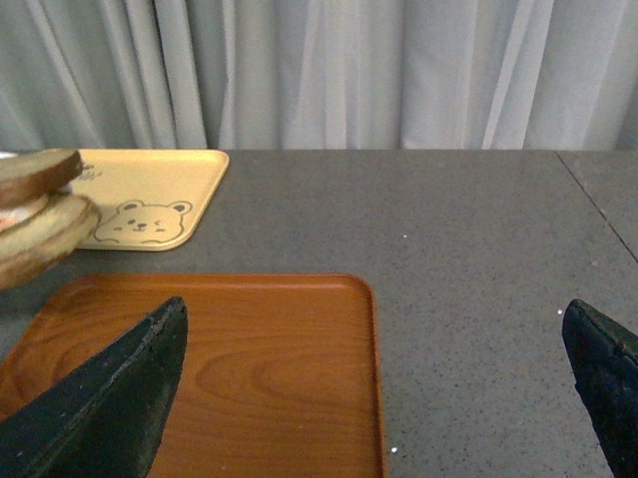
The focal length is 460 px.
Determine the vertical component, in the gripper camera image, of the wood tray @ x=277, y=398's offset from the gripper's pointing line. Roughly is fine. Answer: It's 23 cm down.
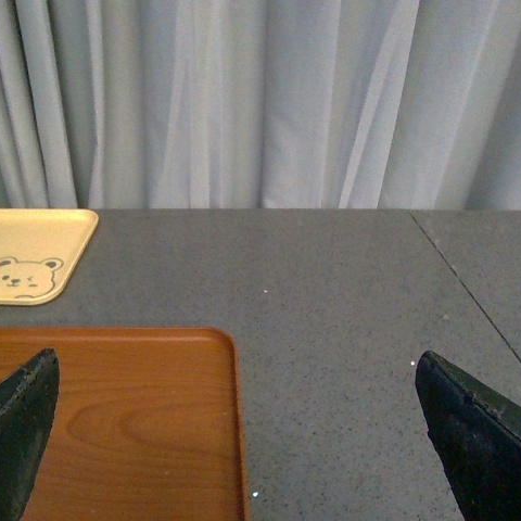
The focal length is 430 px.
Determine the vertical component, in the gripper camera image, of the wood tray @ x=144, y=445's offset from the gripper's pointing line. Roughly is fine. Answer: It's 23 cm down.
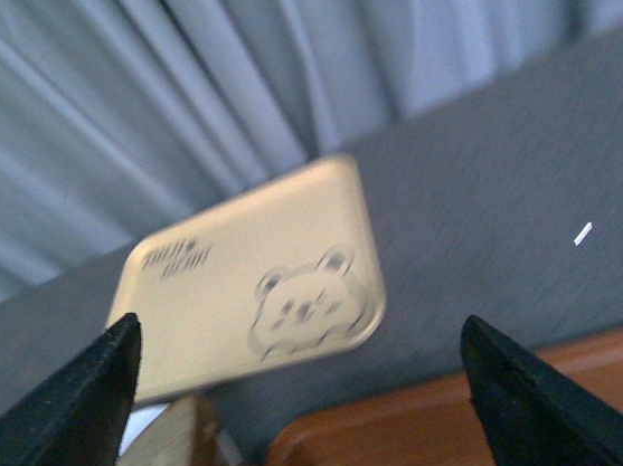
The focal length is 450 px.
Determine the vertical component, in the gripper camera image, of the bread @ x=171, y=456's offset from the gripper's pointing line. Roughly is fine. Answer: It's 18 cm down.
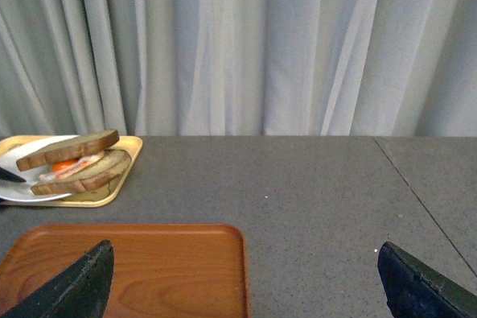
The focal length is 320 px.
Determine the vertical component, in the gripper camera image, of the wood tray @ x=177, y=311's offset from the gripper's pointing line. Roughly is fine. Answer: It's 23 cm down.
